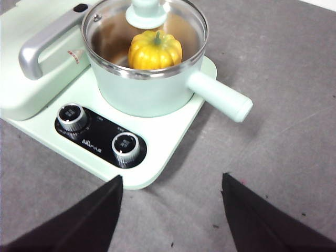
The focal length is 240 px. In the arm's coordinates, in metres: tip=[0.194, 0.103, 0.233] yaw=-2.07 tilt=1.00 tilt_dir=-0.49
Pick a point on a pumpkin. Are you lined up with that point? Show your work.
Pumpkin: at (155, 50)
Spot straight below the gripper: (171, 250)
Error right in the picture ≈ -0.027 m
Error up in the picture ≈ 0.234 m
Picture right, in the arm's axes = (cos(yaw), sin(yaw)) = (cos(-2.07), sin(-2.07)) = (-0.479, -0.878)
Picture up, in the arm's axes = (-sin(yaw), cos(yaw)) = (0.878, -0.479)
Move = error right · picture right + error up · picture up = -0.027 · (-0.479, -0.878) + 0.234 · (0.878, -0.479) = (0.218, -0.088) m
Goal = tip + move = (0.194, 0.103) + (0.218, -0.088) = (0.412, 0.015) m
Length of the move = √(0.218² + (-0.088)²) = 0.235 m
Lined up (within 0.02 m)? 0.235 ≥ 0.02, so no
